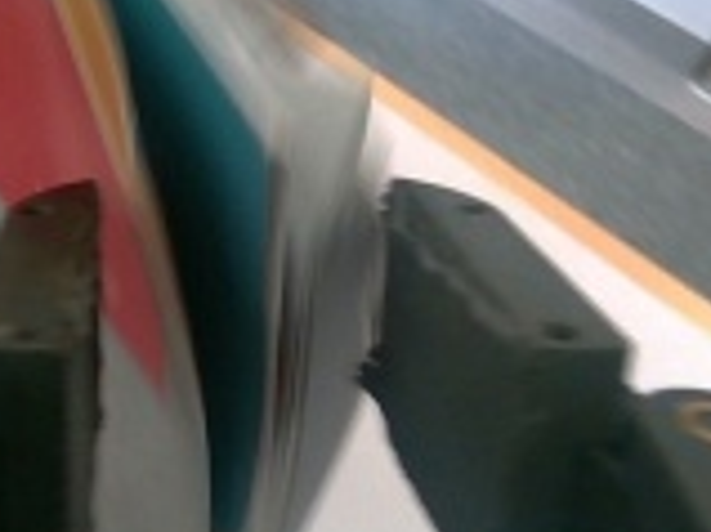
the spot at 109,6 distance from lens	11.4 centimetres.
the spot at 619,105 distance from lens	180.5 centimetres.
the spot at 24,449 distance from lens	7.1 centimetres.
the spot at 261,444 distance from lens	13.5 centimetres.
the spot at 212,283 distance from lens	12.4 centimetres.
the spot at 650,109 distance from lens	181.8 centimetres.
